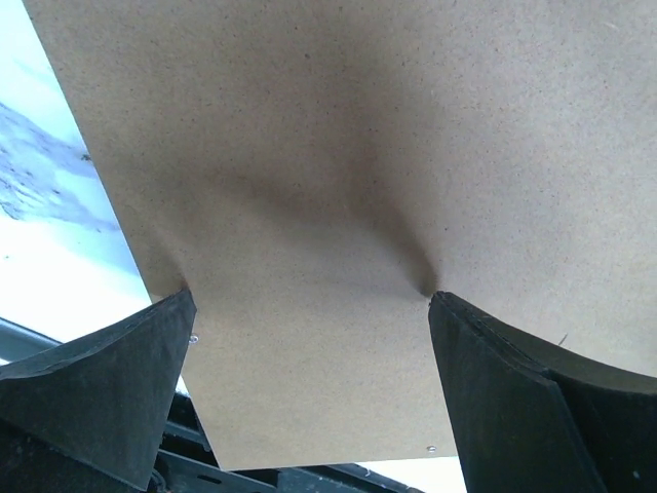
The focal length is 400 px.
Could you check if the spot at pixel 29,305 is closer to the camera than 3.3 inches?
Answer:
No.
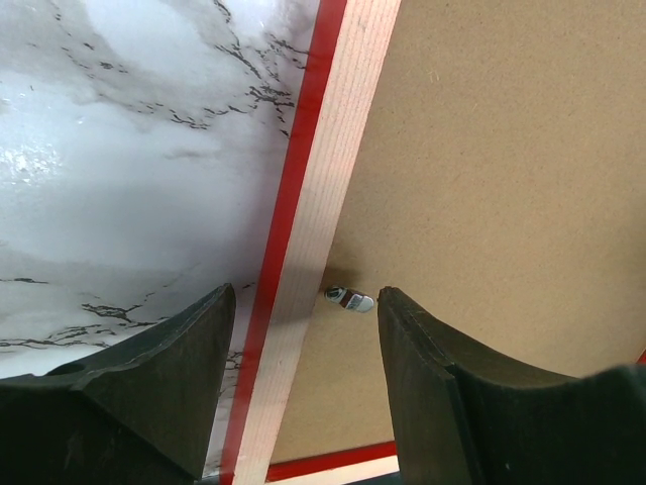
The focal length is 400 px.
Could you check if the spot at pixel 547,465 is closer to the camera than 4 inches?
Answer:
Yes.
